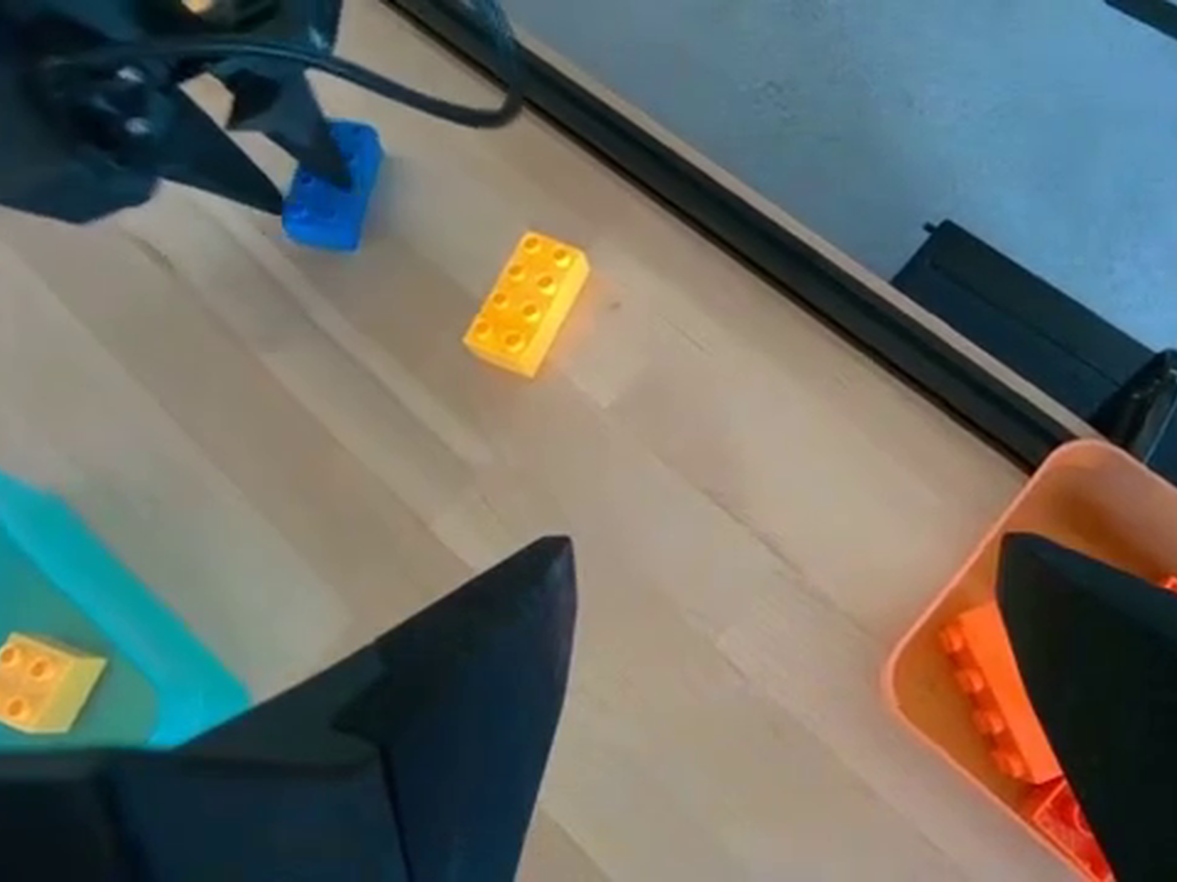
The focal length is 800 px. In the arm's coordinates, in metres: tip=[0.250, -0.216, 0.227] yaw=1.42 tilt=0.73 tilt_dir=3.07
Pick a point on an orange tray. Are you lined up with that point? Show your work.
Orange tray: pixel (1107, 525)
Where the gripper would land if lowered vertically: (771, 692)
Gap right in the image ≈ 0.140 m
Gap up in the image ≈ 0.065 m
Image right, in the arm's axes = (cos(yaw), sin(yaw)) = (cos(1.42), sin(1.42)) = (0.150, 0.989)
Image up, in the arm's axes = (-sin(yaw), cos(yaw)) = (-0.989, 0.150)
Move = gap right × image right + gap up × image up = 0.140 × (0.150, 0.989) + 0.065 × (-0.989, 0.150) = (-0.043, 0.148) m
Goal = tip + move = (0.250, -0.216) + (-0.043, 0.148) = (0.207, -0.068) m
Length of the move = √((-0.043)² + 0.148²) = 0.154 m
Lined up (within 0.02 m)? 0.154 ≥ 0.02, so no
